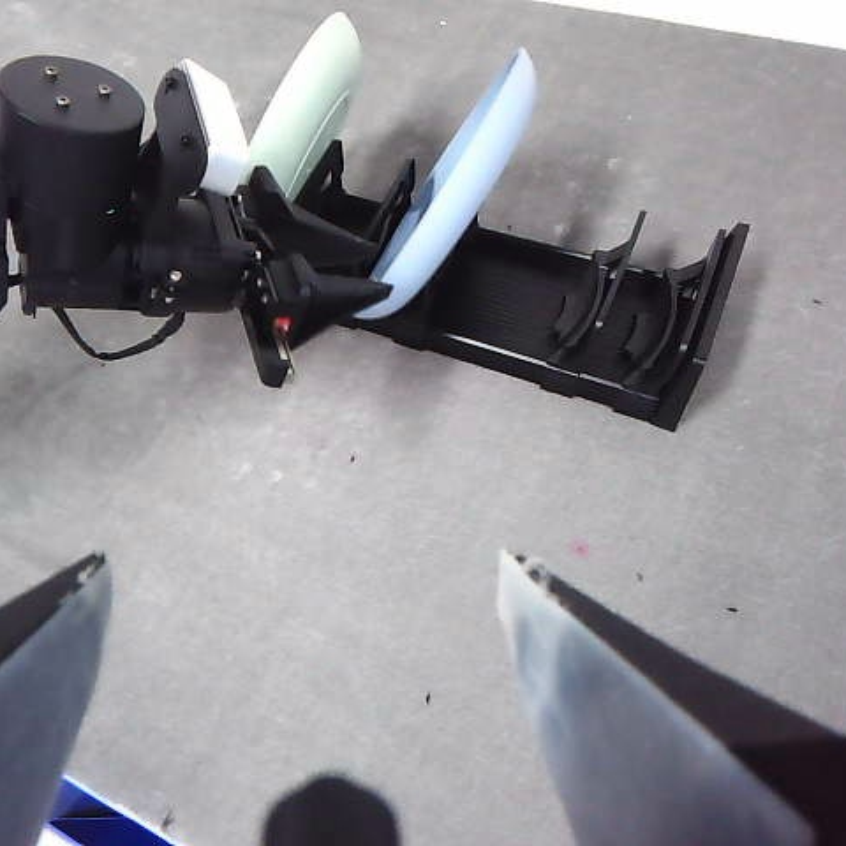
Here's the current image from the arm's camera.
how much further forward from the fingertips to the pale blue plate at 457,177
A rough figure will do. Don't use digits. thirty-five centimetres
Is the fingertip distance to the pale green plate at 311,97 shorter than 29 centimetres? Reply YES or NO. NO
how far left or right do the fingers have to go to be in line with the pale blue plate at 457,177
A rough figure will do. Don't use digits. right eight centimetres
